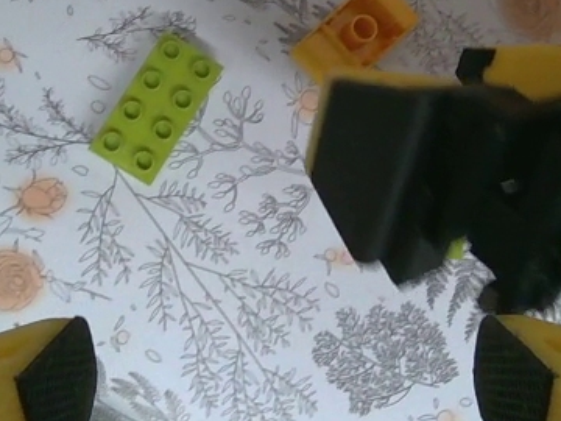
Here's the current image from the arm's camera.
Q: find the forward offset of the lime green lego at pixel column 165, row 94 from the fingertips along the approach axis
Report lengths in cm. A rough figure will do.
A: Still 18 cm.
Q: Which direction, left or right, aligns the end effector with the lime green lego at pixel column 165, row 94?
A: Looks like left.
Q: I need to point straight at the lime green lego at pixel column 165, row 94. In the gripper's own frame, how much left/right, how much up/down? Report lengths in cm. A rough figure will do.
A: Move 5 cm to the left and 4 cm down.
